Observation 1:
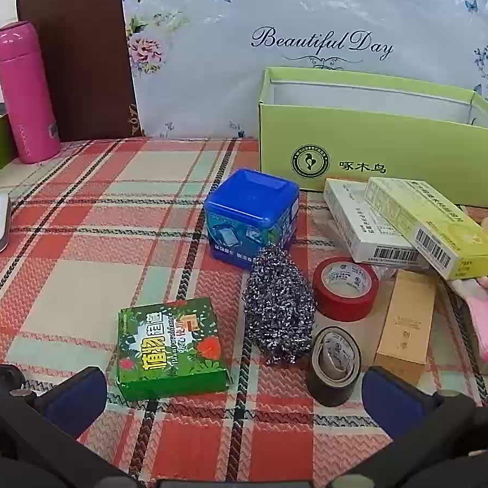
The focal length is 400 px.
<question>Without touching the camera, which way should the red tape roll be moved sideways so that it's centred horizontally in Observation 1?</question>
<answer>left</answer>
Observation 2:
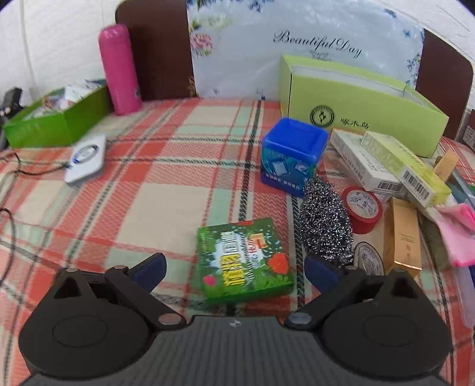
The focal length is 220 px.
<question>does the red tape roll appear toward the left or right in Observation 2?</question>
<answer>right</answer>
